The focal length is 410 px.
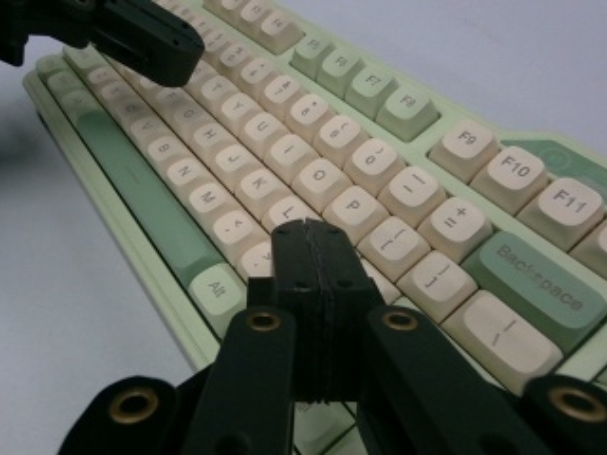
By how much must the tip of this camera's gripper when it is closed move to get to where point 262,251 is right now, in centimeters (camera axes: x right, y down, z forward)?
(-1.4, 0.2, 3.3)

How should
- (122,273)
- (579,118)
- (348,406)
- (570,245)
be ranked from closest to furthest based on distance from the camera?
(348,406) → (570,245) → (122,273) → (579,118)

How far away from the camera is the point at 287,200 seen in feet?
0.510

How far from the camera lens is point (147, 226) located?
16.1cm

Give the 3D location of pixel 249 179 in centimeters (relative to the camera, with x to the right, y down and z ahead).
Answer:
(-2.2, -1.9, 16.3)

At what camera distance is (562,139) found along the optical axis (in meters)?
0.158

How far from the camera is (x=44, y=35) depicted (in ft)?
0.498

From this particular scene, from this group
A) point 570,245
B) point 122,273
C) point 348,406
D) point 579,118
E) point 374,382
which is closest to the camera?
point 374,382

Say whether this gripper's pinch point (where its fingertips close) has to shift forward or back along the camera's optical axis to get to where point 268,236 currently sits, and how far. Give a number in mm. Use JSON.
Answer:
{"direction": "forward", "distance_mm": 39}

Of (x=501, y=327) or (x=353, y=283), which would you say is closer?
(x=353, y=283)

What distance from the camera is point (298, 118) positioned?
17.4 centimetres

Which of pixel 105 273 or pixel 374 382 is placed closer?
pixel 374 382

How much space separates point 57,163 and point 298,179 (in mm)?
153

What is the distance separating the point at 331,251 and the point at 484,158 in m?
0.084

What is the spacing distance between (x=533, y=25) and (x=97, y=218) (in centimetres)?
25.9

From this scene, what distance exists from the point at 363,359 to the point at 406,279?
0.062m

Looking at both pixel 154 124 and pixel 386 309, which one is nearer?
pixel 386 309

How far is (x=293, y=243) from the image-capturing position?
0.101m

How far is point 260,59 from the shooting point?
196 millimetres

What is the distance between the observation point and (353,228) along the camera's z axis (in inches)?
5.77

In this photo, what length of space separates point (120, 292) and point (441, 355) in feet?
0.494

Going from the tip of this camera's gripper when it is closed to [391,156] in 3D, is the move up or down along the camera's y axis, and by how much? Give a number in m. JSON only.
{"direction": "up", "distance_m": 0.032}

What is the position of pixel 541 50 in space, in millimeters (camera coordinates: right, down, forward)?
(126, -94, 228)

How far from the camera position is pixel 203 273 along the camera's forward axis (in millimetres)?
144

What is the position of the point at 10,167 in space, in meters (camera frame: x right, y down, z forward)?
(-0.172, -0.035, 0.227)

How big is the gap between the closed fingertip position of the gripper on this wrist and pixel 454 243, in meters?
0.054

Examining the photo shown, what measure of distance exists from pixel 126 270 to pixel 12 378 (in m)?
0.062
